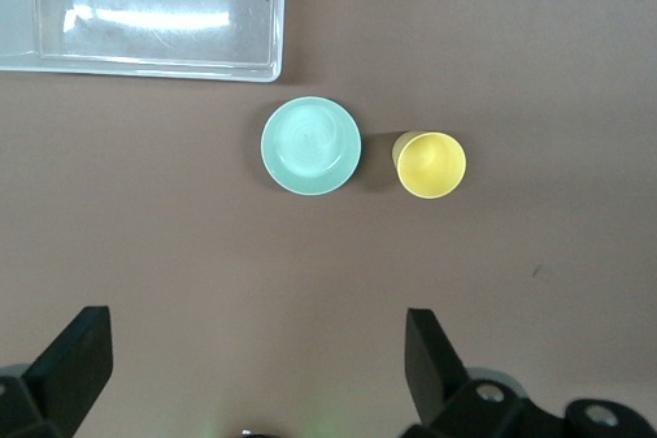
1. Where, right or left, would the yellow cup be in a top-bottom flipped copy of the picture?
right
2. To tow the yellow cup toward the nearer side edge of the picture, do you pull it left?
no
